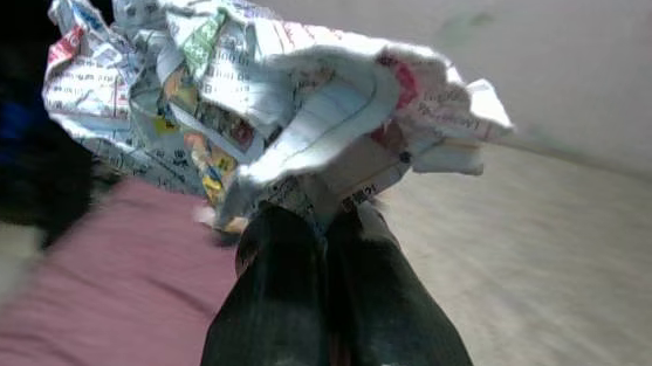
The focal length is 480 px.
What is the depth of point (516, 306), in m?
0.65
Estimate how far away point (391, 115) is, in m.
0.07
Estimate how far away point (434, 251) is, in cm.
74.4
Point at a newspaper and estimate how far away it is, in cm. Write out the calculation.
Location: (211, 97)
Edge pixels: (234, 217), (295, 22)
Apparent size = √((295 − 234)² + (217 − 22)²) = 204 px
Actual size ≈ 3.4 cm
Depth = focal length × actual size ÷ apparent size = 480 × 3.4 ÷ 204 = 8.0 cm
